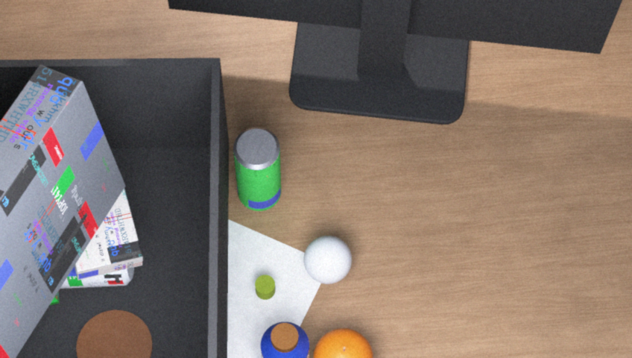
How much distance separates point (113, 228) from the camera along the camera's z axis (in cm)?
156.2

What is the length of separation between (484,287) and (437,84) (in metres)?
0.268

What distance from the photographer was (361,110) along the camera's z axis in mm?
1752

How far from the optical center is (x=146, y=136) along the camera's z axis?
5.587ft

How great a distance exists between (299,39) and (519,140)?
305 mm

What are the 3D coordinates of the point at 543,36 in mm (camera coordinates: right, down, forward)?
(273, -170, 1688)

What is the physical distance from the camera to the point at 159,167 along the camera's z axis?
1725mm

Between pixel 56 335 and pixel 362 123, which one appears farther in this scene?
pixel 362 123

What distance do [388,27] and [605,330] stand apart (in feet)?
1.433

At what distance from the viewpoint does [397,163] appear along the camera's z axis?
1.734 m

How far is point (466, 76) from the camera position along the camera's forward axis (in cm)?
177.3

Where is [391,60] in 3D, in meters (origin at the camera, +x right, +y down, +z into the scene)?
(0.093, -0.145, 1.730)

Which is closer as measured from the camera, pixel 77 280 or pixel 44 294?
pixel 44 294

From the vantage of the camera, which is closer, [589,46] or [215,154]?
[215,154]

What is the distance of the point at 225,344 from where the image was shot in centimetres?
159.2

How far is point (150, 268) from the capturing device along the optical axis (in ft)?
5.492

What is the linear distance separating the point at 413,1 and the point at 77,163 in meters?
0.451
